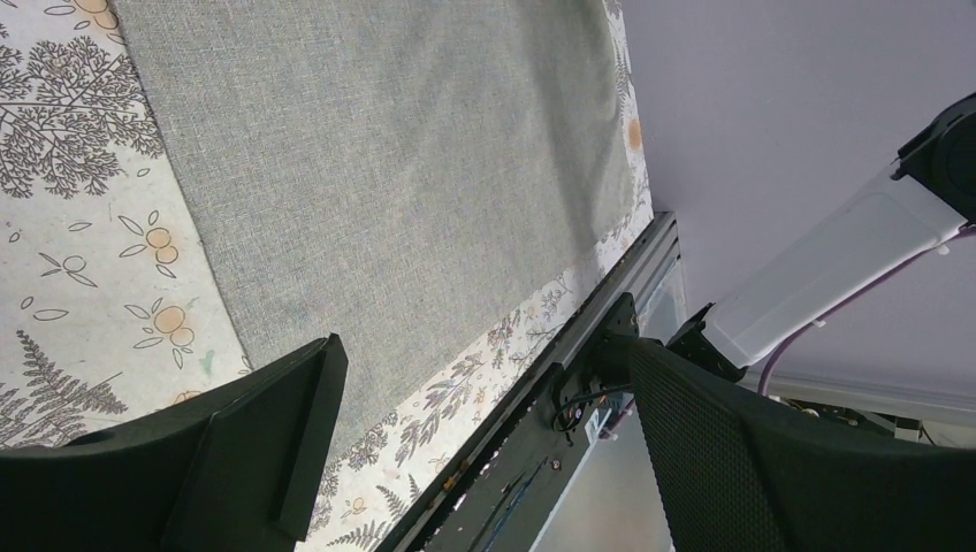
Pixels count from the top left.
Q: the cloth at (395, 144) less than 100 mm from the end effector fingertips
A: nope
